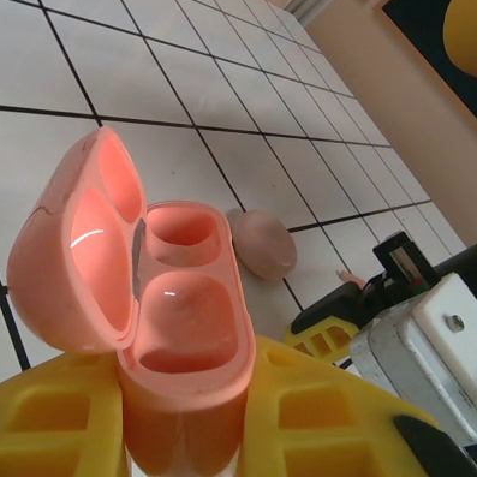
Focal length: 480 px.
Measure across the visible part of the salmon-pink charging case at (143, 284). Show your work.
Physical size ≈ 4.0 cm
Edges: (37, 203), (251, 368)
Apparent size = √((251 − 37)² + (368 − 203)²) = 270 px
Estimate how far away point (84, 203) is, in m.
0.076
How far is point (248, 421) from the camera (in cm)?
6.2
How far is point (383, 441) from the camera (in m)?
0.057
